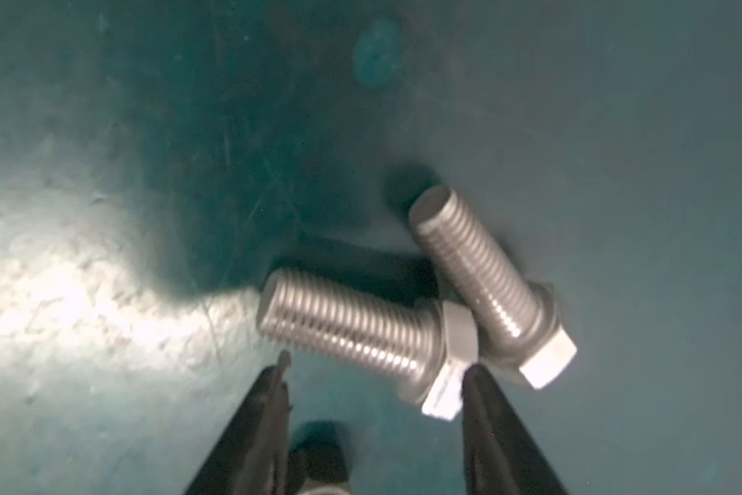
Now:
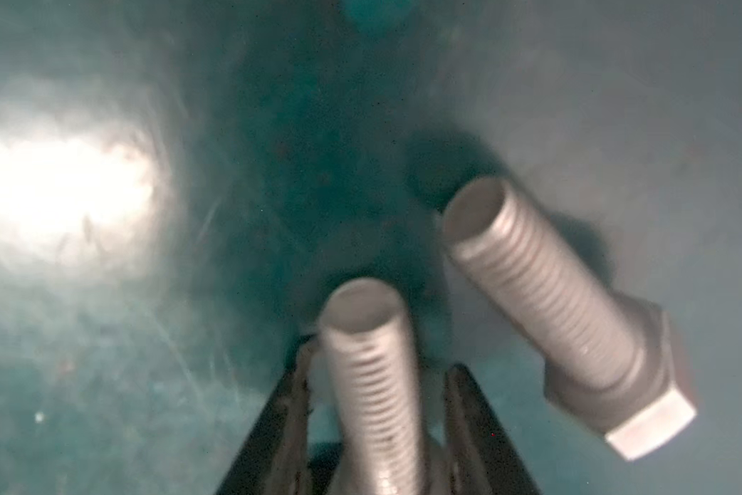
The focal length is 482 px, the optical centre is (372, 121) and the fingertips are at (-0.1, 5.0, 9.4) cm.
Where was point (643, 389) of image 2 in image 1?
[542, 335]
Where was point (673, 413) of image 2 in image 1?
[562, 349]
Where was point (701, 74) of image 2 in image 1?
[563, 126]
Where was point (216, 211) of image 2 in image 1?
[258, 207]
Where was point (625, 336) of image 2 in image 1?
[529, 298]
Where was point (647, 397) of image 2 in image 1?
[545, 338]
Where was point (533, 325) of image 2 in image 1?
[467, 286]
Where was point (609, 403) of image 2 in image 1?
[520, 346]
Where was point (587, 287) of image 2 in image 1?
[503, 260]
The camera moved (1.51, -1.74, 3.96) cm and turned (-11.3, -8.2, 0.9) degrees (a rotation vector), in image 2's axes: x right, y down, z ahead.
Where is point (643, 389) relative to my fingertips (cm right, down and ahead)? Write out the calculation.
Same point in image 1: (542, 335)
Lens distortion: small
Without the rotation = (542, 335) rotated by (11.3, 8.2, -0.9) degrees = (613, 235)
Shift in y = 235 - 389 = -154 px
Pixels from centre = 235 - 121 = 114 px
Depth = (focal length * move down - pixels from centre * move ahead) / shift = (482 * (-1.74) - 114 * 3.96) / (-154) = (-838.68 - 451.44) / (-154) = -1290.12 / (-154) = 8.4 cm
Right of the camera ≈ 4.7 cm
Down from the camera ≈ 4.4 cm
Offset = (right, down, depth) - fingertips = (4.7, 4.4, 8.4) - (-0.1, 5.0, 9.4) = (4.8, -0.6, -1.0) cm
Between the fingers? maybe
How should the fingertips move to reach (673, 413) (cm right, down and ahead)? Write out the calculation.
Same point in image 1: (562, 349)
Lens distortion: small
Without the rotation = (562, 349) rotated by (11.3, 8.2, -0.9) degrees = (633, 249)
Shift in y = 249 - 413 = -164 px
Pixels from centre = 249 - 121 = 128 px
Depth = (focal length * move down - pixels from centre * move ahead) / shift = (482 * (-1.74) - 128 * 3.96) / (-164) = (-838.68 - 506.88) / (-164) = -1345.56 / (-164) = 8.2 cm
Right of the camera ≈ 5.1 cm
Down from the camera ≈ 4.7 cm
Offset = (right, down, depth) - fingertips = (5.1, 4.7, 8.2) - (-0.1, 5.0, 9.4) = (5.2, -0.3, -1.2) cm
Between the fingers? no
